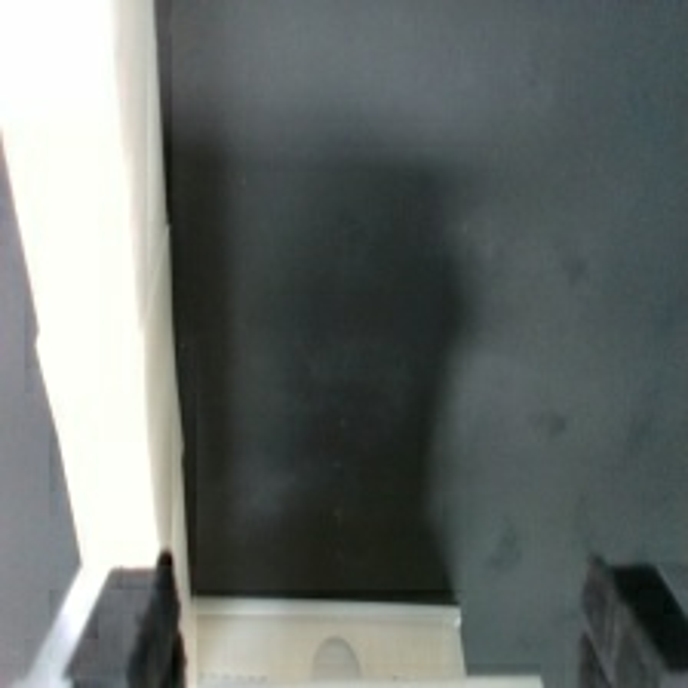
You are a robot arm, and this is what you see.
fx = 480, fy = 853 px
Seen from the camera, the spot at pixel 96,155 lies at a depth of 9.7 centimeters.
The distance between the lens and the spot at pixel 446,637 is 20.9 centimeters.
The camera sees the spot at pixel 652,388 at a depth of 16.8 centimeters.
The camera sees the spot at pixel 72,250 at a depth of 10.3 centimeters.
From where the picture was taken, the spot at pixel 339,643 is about 20.1 centimeters away.
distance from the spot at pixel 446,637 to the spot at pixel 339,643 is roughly 4.7 centimeters
